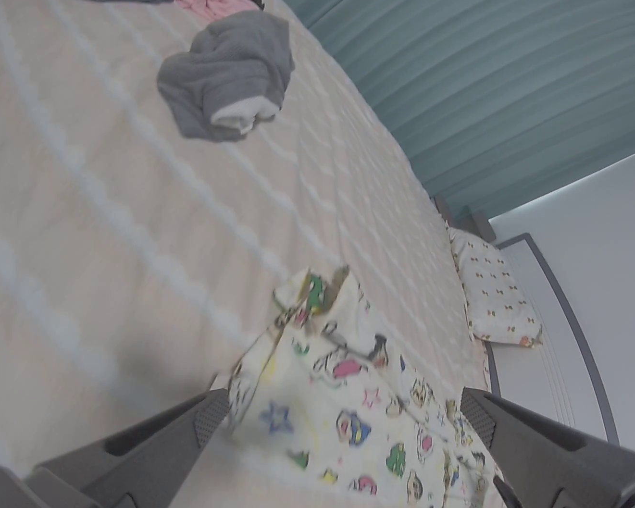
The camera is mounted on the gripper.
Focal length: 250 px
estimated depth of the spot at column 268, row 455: 137 mm.
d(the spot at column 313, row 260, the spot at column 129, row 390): 211 mm.
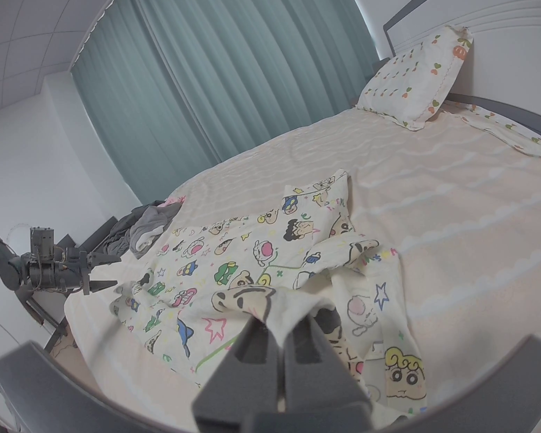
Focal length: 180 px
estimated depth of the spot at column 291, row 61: 1106 mm.
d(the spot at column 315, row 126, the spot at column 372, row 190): 881 mm.
